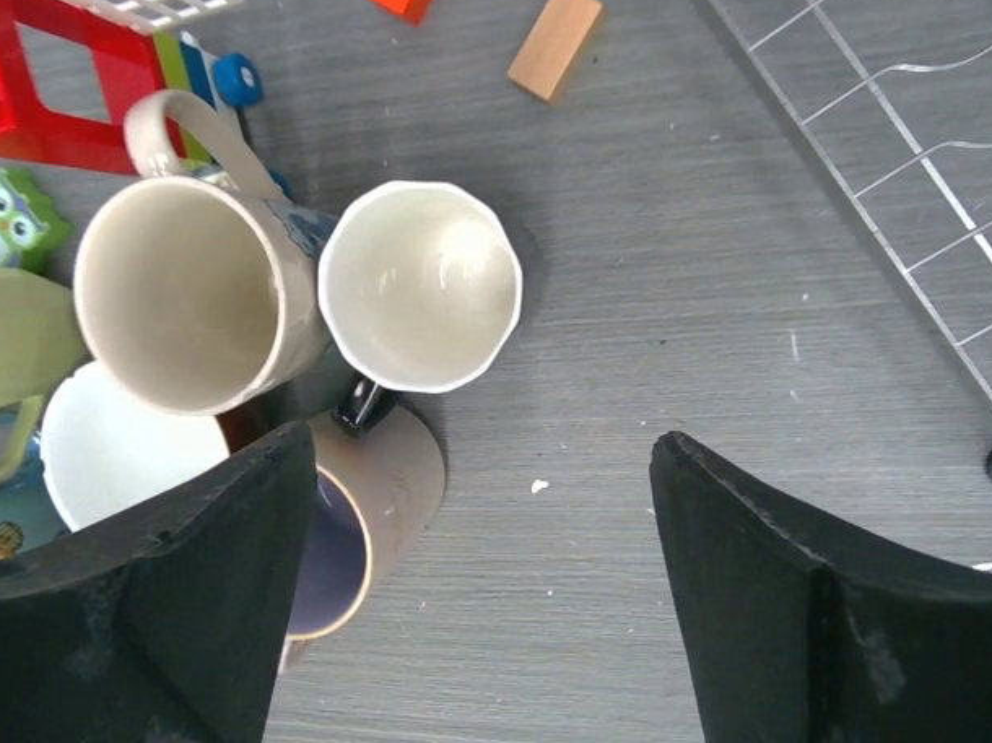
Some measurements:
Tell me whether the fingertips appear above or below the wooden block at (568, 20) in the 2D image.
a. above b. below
b

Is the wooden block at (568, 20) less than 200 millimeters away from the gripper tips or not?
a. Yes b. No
b

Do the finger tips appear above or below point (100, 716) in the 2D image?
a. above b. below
a

